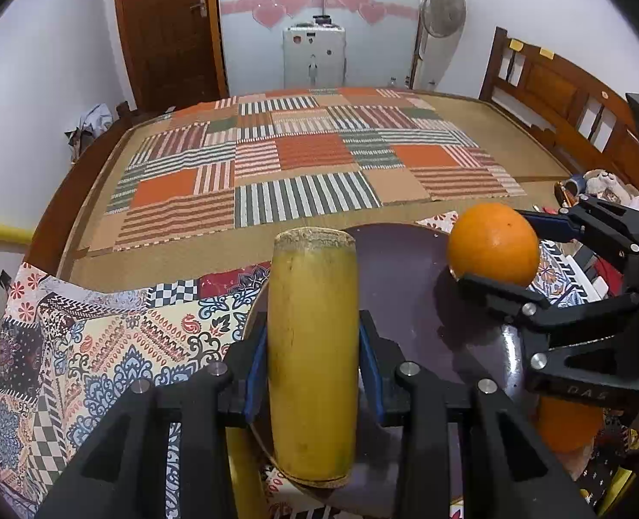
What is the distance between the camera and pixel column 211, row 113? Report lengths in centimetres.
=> 80.9
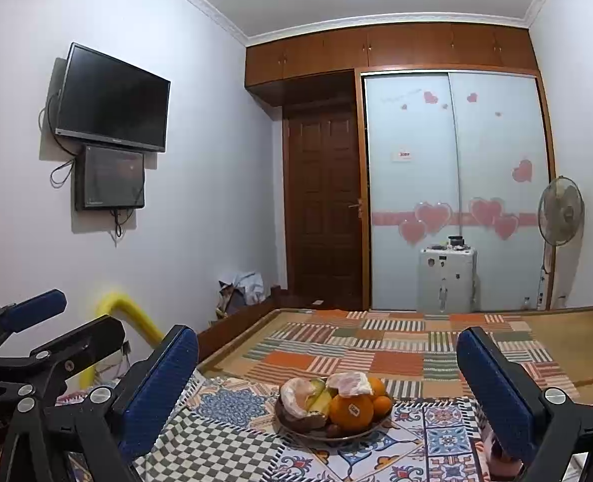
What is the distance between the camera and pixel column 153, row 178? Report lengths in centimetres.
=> 162.0
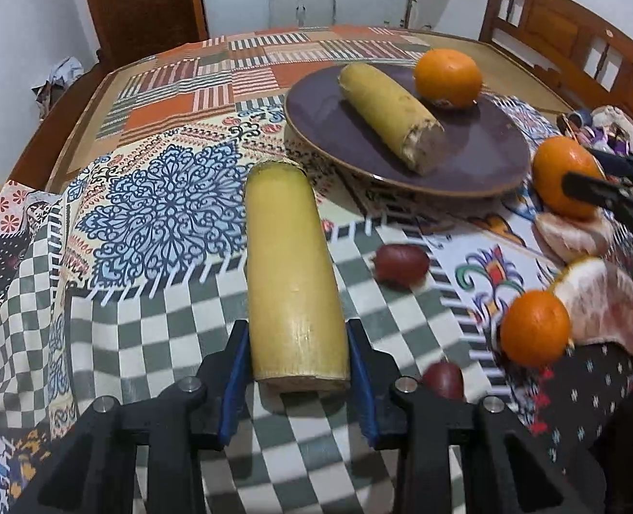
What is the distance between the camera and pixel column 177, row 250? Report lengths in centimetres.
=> 15.2
